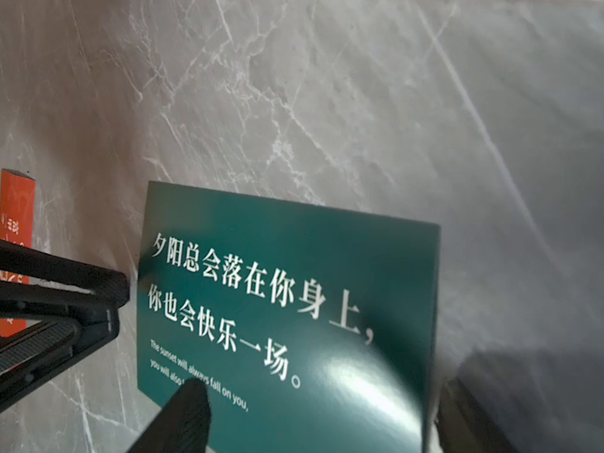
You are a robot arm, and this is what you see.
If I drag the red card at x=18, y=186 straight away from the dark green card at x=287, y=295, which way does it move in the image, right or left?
left
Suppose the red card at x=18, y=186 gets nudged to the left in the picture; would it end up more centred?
no
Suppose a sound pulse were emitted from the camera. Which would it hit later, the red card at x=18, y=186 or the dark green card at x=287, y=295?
the red card
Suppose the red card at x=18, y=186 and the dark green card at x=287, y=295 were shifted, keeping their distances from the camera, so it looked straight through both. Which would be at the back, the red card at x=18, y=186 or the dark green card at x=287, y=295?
the red card
